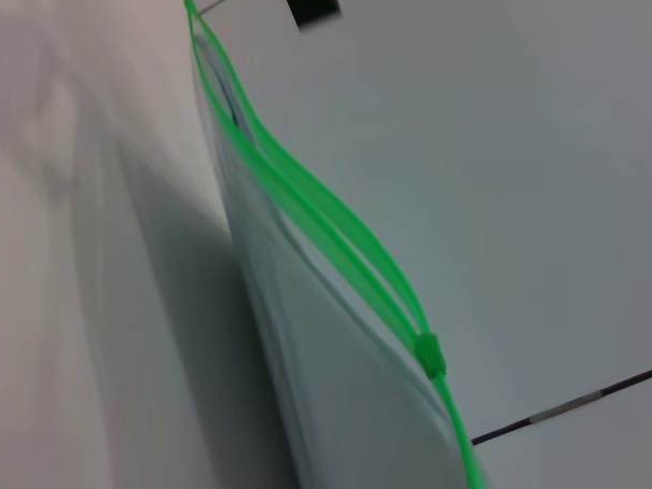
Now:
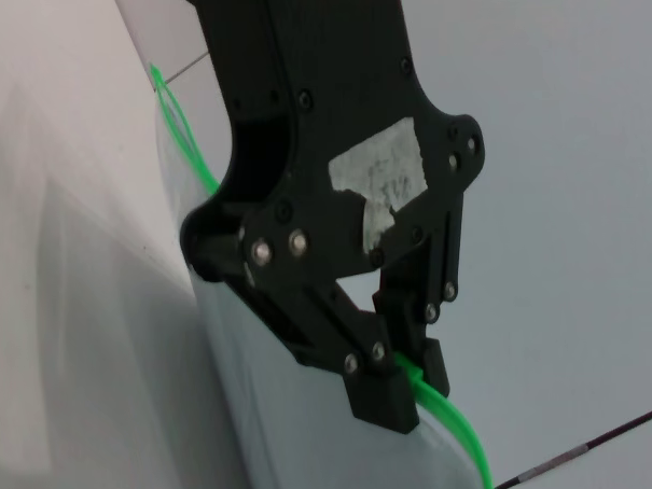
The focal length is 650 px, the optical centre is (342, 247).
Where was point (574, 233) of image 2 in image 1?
[607, 186]
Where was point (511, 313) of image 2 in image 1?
[536, 262]
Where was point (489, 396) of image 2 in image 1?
[507, 340]
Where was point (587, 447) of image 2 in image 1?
[601, 394]
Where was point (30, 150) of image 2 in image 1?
[80, 54]
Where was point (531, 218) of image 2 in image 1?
[565, 169]
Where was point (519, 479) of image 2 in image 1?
[531, 421]
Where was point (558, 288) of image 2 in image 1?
[586, 239]
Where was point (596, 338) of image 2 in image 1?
[619, 290]
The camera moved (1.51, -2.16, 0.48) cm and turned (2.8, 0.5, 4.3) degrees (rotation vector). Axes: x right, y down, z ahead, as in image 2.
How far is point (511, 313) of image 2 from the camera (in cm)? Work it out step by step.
In image 1: (536, 262)
Lens distortion: small
With the camera's turn undone = (536, 262) rotated by (-2.8, -0.5, -4.3) degrees = (532, 279)
Shift in y = 279 - 313 = -34 px
Pixels from centre = 279 - 247 = 32 px
Depth = (focal length * move down - pixels from centre * move ahead) / shift = (650 * (-2.16) - 32 * 0.48) / (-34) = (-1404 - 15.36) / (-34) = -1419.36 / (-34) = 41.7 cm
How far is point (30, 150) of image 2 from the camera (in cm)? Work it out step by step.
In image 1: (80, 54)
Lens distortion: small
With the camera's turn undone = (80, 54) rotated by (-2.8, -0.5, -4.3) degrees = (64, 108)
Shift in y = 108 - 150 = -42 px
Pixels from centre = 108 - 247 = -139 px
Depth = (focal length * move down - pixels from centre * move ahead) / shift = (650 * (-2.16) - (-139) * 0.48) / (-42) = (-1404 - (-66.72)) / (-42) = -1337.28 / (-42) = 31.8 cm
